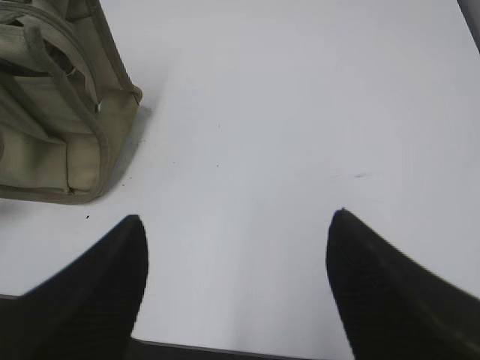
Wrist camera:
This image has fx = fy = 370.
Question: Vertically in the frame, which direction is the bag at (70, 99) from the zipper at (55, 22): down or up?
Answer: down

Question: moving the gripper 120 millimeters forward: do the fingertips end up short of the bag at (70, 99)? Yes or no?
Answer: Yes

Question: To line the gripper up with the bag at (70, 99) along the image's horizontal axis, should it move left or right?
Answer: left

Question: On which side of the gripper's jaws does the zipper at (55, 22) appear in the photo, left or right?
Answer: left

